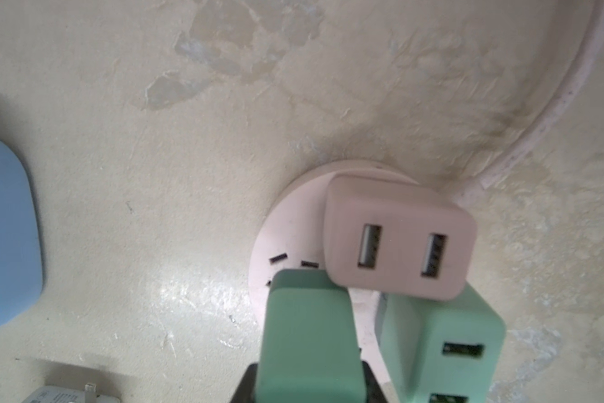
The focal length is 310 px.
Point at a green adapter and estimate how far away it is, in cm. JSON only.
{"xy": [309, 397], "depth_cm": 6.8}
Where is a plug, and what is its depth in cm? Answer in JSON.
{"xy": [439, 340], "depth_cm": 9.2}
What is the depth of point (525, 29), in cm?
13.7
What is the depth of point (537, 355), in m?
0.175
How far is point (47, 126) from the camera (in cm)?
15.7
